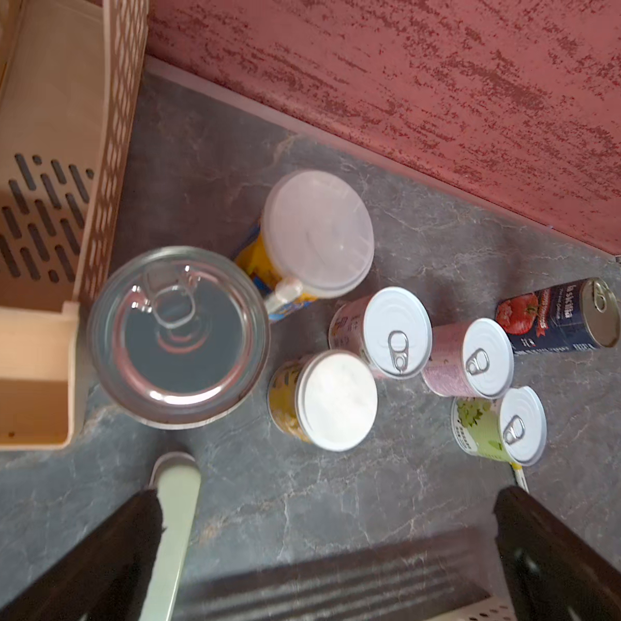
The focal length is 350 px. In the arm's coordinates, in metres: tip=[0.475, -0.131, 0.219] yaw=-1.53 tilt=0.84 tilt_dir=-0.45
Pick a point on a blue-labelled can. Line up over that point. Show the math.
Blue-labelled can: pixel (180, 335)
Where the gripper would land: (204, 437)
Error right in the picture ≈ -0.034 m
Error up in the picture ≈ 0.056 m
Picture right, in the arm's axes = (cos(yaw), sin(yaw)) = (cos(-1.53), sin(-1.53)) = (0.041, -0.999)
Picture up, in the arm's axes = (-sin(yaw), cos(yaw)) = (0.999, 0.041)
Move = error right · picture right + error up · picture up = -0.034 · (0.041, -0.999) + 0.056 · (0.999, 0.041) = (0.055, 0.036) m
Target = tip + move = (0.475, -0.131) + (0.055, 0.036) = (0.530, -0.095) m
Distance to move = √(0.055² + 0.036²) = 0.066 m
Already lined up (within 0.02 m)? 0.066 ≥ 0.02, so no
